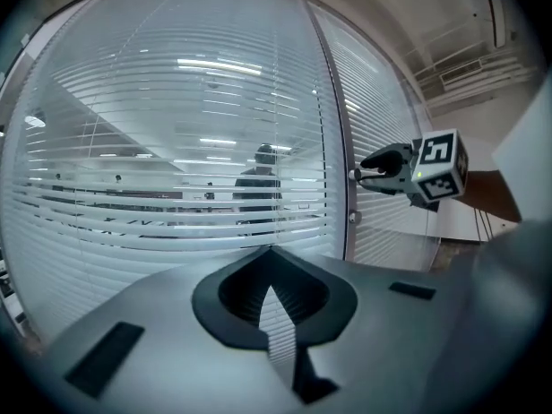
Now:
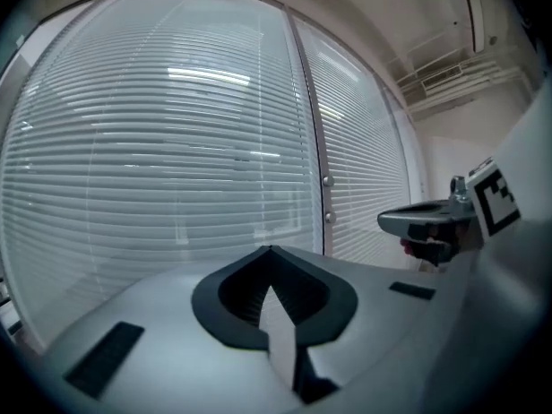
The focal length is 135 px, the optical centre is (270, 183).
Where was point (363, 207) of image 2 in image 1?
[385, 205]
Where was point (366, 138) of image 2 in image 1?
[386, 132]
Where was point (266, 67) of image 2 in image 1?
[280, 56]
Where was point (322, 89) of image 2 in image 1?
[339, 79]
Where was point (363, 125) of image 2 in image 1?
[382, 118]
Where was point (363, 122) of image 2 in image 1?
[382, 115]
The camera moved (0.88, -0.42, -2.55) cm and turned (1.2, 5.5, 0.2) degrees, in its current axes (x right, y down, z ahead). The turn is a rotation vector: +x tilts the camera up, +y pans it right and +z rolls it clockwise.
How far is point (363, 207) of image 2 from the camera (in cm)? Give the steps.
Match in image 1: (385, 205)
Lens distortion: too large to triangulate
Depth by eye ≈ 43.4 cm
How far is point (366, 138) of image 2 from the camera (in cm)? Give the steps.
Match in image 1: (386, 132)
Lens distortion: too large to triangulate
Depth by eye ≈ 52.2 cm
